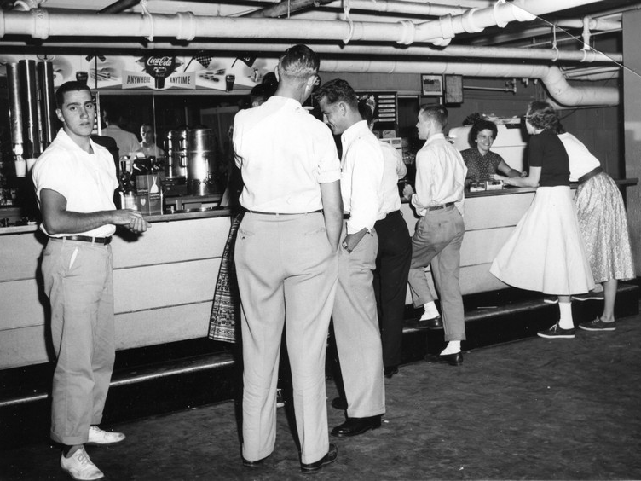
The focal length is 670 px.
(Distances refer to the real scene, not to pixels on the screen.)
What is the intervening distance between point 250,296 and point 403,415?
1377 mm

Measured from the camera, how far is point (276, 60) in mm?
8684

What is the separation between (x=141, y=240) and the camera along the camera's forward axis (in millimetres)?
4290

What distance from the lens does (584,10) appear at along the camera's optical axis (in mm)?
6991

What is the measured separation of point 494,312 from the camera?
526 cm

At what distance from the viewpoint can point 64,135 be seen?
3.08 metres

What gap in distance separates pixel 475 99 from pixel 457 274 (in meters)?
7.00

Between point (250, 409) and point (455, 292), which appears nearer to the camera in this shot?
point (250, 409)

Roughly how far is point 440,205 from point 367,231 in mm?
1272

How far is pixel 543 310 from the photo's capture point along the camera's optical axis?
5.54 meters

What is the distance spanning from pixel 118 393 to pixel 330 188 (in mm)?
1784

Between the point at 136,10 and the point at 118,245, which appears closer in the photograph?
the point at 118,245

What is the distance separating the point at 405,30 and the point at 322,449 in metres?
4.47

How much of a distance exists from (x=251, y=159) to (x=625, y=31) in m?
5.41

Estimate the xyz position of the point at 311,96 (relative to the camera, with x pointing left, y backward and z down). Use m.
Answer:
(0.10, -7.35, -1.57)

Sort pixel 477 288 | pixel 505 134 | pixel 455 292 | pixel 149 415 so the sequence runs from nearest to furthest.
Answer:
pixel 149 415, pixel 455 292, pixel 477 288, pixel 505 134

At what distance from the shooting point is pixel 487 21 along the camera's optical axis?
570cm

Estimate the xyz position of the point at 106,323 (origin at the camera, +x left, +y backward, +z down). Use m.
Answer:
(1.01, -3.21, 0.39)

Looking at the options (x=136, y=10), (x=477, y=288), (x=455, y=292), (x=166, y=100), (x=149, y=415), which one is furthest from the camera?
(x=166, y=100)

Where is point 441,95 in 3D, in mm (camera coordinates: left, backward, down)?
(-1842, -10260, -2206)

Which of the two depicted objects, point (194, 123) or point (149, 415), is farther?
point (194, 123)

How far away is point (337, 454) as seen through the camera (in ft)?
10.7

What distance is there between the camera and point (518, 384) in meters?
4.28
